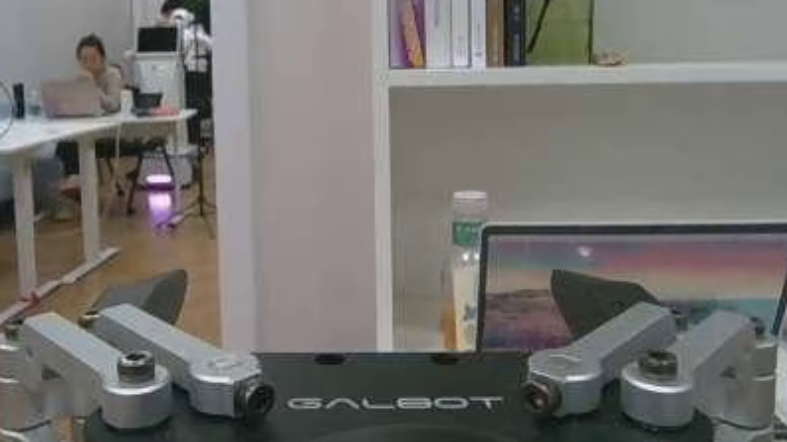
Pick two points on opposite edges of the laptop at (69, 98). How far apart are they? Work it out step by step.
Real size ≈ 35.5 cm
Opposite edges: (41, 101), (99, 95)
Apparent size = √((99 - 41)² + (101 - 95)²) = 58 px
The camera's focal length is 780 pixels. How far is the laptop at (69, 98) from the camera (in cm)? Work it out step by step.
Distance = focal length × real size / apparent size = 780 × 35.5 / 58 = 477.4 cm
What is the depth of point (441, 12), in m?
0.932
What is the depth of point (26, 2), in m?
5.381
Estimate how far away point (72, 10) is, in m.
5.465
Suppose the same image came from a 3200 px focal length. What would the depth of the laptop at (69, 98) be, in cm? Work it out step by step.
Distance = focal length × real size / apparent size = 3200 × 35.5 / 58 = 1958.6 cm
